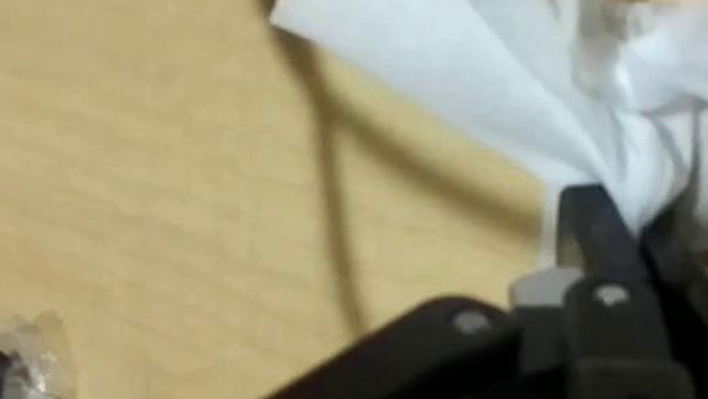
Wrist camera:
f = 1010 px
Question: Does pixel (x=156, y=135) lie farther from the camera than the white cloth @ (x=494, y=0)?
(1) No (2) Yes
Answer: (2)

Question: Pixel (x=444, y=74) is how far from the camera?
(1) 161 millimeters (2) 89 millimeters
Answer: (1)

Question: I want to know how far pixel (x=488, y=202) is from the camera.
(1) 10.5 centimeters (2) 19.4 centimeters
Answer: (2)

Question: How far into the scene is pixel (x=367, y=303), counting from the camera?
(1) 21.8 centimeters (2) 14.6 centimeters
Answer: (1)

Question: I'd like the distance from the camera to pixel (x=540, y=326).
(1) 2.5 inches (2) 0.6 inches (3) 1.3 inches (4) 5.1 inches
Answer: (4)

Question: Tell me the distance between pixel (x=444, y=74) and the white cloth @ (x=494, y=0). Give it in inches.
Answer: 0.6 inches

